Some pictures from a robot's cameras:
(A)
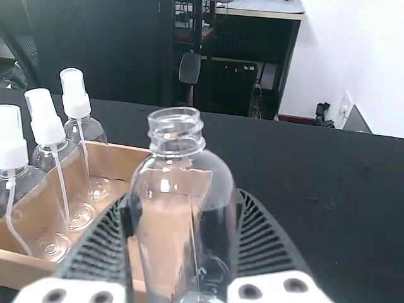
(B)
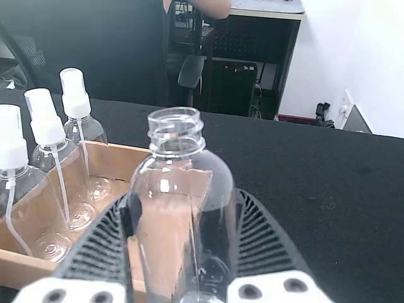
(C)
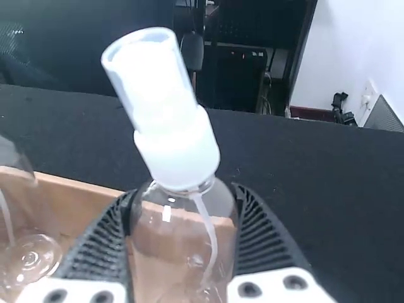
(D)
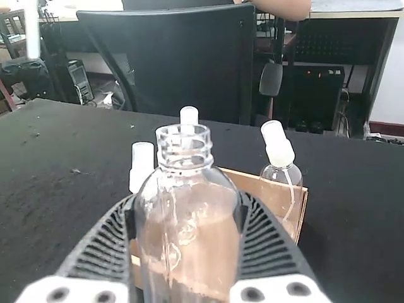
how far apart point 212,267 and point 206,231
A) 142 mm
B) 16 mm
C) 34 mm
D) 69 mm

B)

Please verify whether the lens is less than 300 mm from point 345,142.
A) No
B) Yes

A)

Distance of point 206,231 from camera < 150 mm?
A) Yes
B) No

A)

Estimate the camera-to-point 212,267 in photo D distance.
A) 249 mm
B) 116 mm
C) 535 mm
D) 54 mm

B)

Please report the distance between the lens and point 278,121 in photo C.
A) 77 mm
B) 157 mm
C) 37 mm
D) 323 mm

D)

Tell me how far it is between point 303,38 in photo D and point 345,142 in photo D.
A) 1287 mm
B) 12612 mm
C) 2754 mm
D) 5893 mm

A)

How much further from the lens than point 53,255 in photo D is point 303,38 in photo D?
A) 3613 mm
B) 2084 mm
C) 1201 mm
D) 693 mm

C)

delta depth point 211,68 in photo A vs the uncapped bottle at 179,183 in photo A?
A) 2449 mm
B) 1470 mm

B)

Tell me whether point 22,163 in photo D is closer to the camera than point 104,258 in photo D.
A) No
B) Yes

A)

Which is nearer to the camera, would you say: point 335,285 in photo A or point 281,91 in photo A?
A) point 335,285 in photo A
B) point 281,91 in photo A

A)

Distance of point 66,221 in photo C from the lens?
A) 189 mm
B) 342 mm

A)

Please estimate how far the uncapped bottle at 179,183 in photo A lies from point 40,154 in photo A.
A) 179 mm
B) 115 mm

A)

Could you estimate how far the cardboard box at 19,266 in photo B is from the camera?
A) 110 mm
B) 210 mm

B)

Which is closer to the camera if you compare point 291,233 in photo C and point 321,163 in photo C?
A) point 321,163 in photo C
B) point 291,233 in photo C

B)

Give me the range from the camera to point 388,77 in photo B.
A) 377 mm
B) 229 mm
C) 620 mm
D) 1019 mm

D)

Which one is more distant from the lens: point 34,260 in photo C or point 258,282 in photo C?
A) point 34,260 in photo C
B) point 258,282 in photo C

A)

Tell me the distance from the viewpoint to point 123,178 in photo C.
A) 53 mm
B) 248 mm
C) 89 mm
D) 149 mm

B)

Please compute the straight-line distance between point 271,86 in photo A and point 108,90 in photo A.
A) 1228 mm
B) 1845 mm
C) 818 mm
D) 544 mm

A)

